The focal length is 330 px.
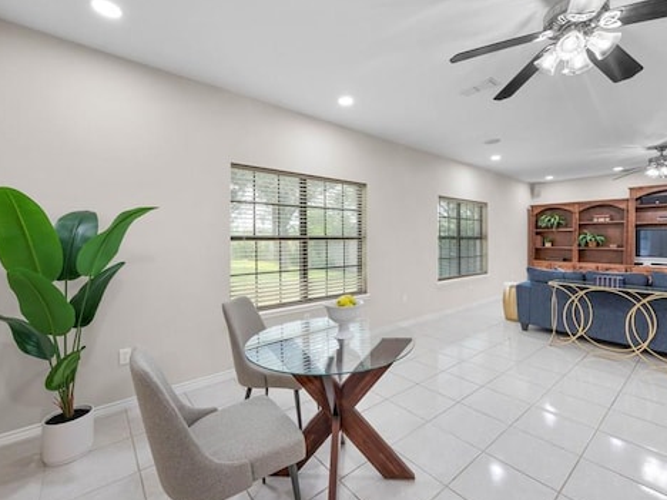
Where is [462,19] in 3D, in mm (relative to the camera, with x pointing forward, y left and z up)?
(2011, -833, 1474)

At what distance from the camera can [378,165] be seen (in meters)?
4.44

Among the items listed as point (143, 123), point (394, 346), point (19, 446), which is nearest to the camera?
point (394, 346)

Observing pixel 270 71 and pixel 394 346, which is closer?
pixel 394 346

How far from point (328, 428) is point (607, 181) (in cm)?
792

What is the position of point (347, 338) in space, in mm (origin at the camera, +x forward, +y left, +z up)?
(2130, -102, -563)

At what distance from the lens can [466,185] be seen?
19.3ft

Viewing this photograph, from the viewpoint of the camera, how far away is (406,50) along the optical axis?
2.39 meters

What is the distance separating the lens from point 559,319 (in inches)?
156

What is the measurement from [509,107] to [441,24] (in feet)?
5.67

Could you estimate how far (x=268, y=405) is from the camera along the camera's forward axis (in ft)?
5.88

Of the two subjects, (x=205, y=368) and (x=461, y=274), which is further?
(x=461, y=274)

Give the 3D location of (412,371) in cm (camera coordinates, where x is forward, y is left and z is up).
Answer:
(325, -81, -120)

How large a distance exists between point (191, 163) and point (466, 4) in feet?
7.89

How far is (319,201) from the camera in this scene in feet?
12.9

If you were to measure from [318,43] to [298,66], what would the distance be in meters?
0.37

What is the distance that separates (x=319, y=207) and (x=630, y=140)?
4399 mm

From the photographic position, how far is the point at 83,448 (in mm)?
2200

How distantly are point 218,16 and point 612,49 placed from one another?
7.78 feet

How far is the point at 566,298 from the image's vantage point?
12.7ft

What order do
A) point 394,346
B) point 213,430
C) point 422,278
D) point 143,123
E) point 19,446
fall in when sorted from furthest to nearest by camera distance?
1. point 422,278
2. point 143,123
3. point 19,446
4. point 394,346
5. point 213,430

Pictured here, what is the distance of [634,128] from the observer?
149 inches
